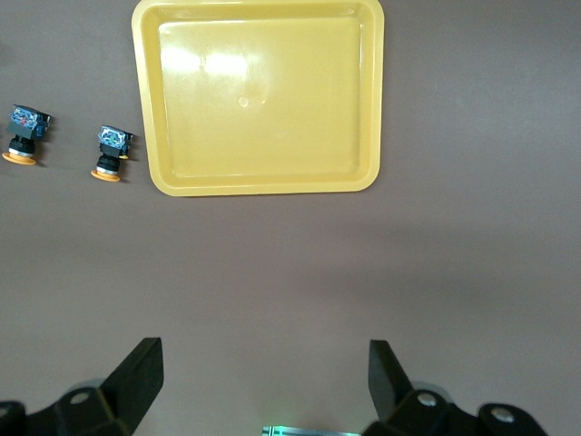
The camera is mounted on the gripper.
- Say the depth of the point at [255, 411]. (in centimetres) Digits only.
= 64.8
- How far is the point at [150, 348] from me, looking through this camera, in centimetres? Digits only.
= 13.7
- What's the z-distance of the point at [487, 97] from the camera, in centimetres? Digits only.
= 51.2
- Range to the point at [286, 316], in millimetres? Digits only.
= 600
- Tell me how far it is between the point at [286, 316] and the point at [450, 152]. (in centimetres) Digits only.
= 37.3
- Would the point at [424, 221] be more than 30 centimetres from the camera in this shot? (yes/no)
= Yes
